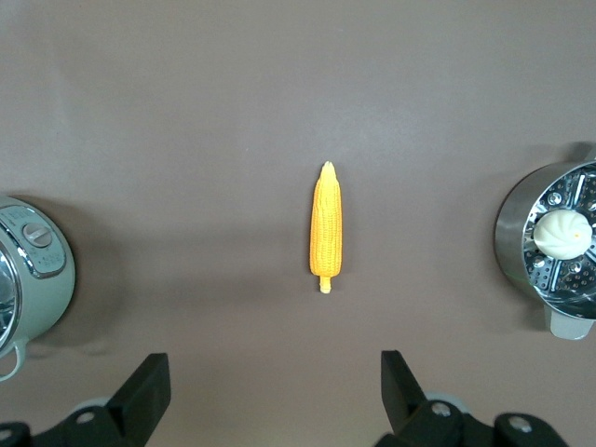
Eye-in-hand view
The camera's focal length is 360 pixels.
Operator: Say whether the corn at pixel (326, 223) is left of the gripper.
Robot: no
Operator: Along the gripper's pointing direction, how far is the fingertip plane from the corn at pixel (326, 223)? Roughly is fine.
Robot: 40 cm
